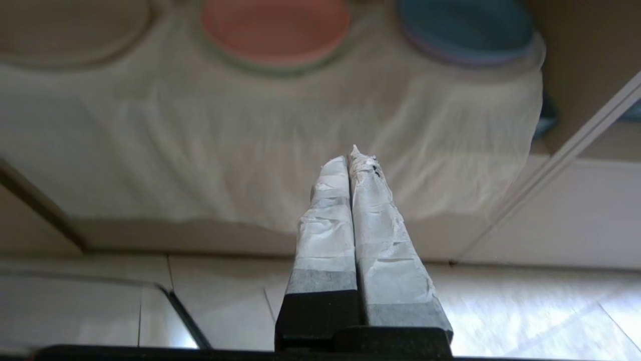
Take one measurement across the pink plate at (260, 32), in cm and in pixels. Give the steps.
True size ≈ 17.5 cm
Edge pixels: (208, 32), (347, 32)
Size in pixels = 347 − 208 = 139 px
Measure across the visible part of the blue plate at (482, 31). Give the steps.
True size ≈ 18.3 cm
Edge pixels: (408, 31), (534, 31)
Size in pixels = 534 − 408 = 126 px
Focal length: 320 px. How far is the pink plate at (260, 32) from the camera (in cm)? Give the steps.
Depth = focal length × true size / size in pixels = 320 × 17.5 / 139 = 40.3 cm
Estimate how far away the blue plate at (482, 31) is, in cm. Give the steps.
Depth = focal length × true size / size in pixels = 320 × 18.3 / 126 = 46.5 cm
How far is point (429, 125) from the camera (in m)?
0.412
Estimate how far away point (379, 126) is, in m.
0.402
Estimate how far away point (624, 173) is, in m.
0.490
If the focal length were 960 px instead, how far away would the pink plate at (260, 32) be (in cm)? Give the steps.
Depth = focal length × true size / size in pixels = 960 × 17.5 / 139 = 120.9 cm
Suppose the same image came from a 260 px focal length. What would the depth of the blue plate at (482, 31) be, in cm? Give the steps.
Depth = focal length × true size / size in pixels = 260 × 18.3 / 126 = 37.8 cm
